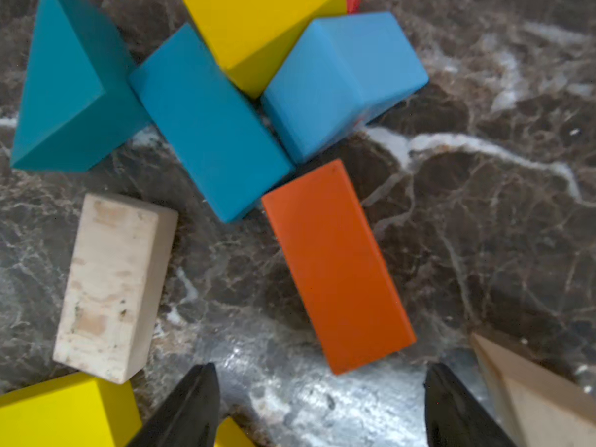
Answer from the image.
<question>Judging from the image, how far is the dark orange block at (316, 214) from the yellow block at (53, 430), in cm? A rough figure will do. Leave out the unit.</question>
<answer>12</answer>
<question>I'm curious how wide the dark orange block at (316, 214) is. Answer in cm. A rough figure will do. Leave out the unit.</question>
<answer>3</answer>
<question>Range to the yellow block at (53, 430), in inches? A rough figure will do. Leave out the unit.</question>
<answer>5</answer>
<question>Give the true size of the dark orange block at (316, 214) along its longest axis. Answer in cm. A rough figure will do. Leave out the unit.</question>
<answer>6</answer>
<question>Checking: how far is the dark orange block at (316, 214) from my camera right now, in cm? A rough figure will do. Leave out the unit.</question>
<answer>11</answer>
